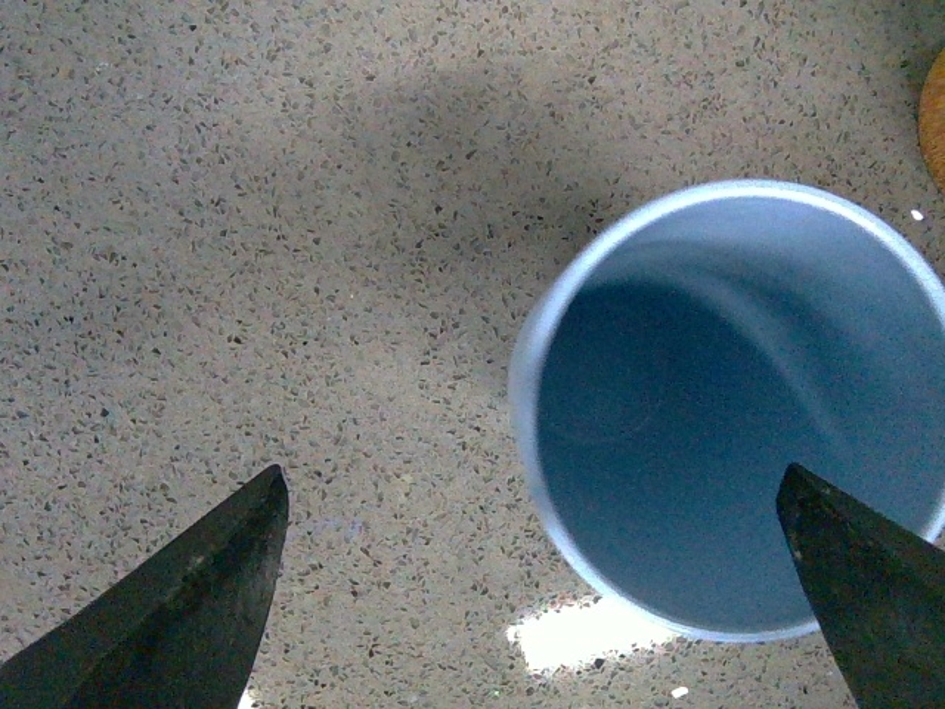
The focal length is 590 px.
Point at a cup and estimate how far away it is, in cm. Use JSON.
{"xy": [749, 328], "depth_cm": 15.1}
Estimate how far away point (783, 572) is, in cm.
10.5
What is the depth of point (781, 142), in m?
0.207
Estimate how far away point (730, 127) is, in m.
0.205
